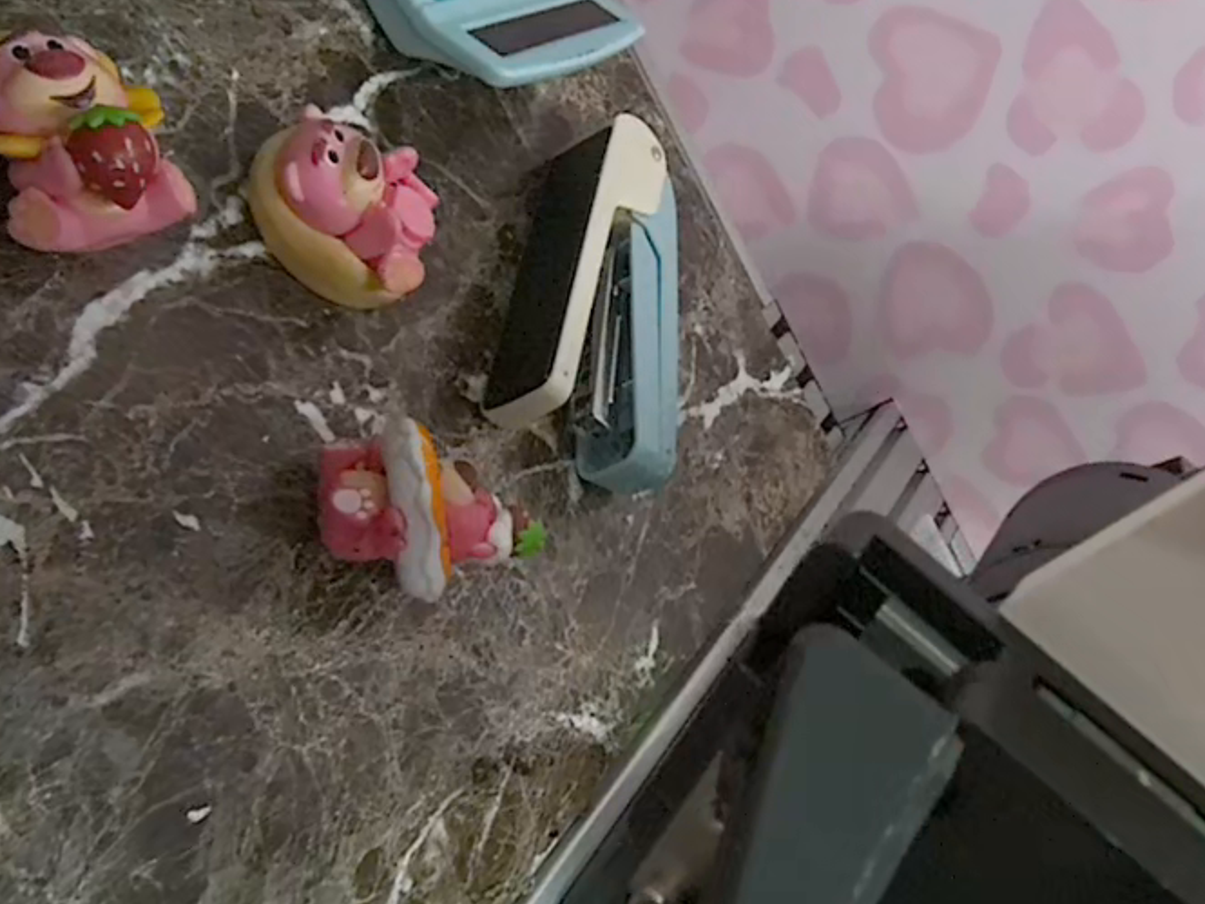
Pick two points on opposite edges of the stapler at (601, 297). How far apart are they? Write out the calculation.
True size: about 7.0 cm
Edges: (519, 276), (678, 318)
Apparent size = sqrt((678 - 519)^2 + (318 - 276)^2) = 164 px
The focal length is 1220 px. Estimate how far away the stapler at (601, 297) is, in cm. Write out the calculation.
Depth = focal length * true size / apparent size = 1220 * 7.0 / 164 = 52.1 cm
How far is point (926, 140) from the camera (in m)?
0.683
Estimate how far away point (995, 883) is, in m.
0.158
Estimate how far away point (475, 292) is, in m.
0.483
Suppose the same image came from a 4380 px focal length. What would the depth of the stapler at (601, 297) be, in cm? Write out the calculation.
Depth = focal length * true size / apparent size = 4380 * 7.0 / 164 = 187.0 cm
